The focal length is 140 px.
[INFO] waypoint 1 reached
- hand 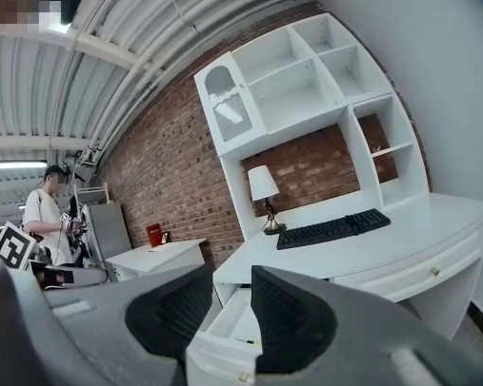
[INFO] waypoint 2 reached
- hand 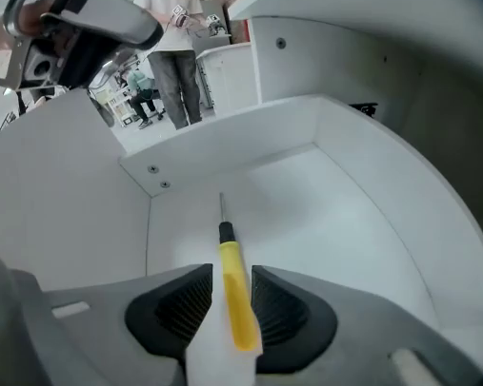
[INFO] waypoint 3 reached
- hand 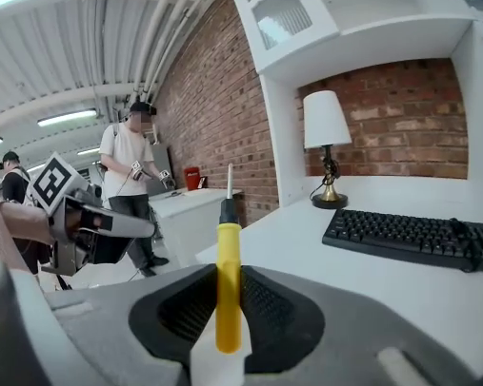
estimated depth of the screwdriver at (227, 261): 10.5 centimeters.
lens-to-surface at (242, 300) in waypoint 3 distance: 9.7 centimeters.
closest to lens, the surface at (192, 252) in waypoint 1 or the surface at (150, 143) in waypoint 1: The surface at (192, 252) in waypoint 1.
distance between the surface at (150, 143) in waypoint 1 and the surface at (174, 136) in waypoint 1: 45.9 centimeters.
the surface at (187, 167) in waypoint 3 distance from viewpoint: 180.6 centimeters.
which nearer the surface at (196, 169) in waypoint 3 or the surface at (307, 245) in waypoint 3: The surface at (307, 245) in waypoint 3.
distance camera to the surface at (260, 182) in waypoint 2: 20.2 centimeters.
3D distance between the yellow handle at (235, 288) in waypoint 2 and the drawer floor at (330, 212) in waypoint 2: 13.4 centimeters.
